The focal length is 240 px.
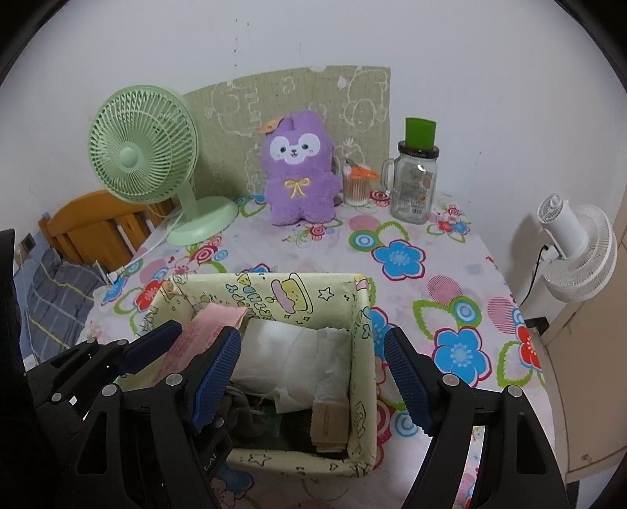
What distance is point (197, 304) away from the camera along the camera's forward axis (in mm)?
234

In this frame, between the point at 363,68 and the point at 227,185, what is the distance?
0.403 meters

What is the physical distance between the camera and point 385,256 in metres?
0.350

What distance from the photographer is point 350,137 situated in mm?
438

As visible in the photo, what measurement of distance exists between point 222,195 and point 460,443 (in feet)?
2.024

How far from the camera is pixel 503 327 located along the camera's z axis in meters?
0.234

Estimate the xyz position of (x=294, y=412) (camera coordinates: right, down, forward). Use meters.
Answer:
(-0.013, 0.115, 0.169)

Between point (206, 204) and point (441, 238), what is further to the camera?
point (206, 204)

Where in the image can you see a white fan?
[576,251]

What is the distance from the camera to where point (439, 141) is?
1.357 ft

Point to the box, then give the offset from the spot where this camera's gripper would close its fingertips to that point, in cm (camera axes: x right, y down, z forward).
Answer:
[363,333], offset (3.4, 0.8, 2.8)

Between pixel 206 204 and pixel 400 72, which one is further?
pixel 206 204

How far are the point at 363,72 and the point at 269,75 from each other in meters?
0.182

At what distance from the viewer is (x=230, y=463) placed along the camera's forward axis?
0.317 ft

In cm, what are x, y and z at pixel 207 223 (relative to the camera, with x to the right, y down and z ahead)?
(-20.4, -8.9, 43.9)

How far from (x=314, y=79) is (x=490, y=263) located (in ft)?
1.503

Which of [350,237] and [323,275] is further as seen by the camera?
[350,237]

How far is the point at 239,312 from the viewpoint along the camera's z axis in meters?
0.169

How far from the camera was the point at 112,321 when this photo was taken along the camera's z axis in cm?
29.6
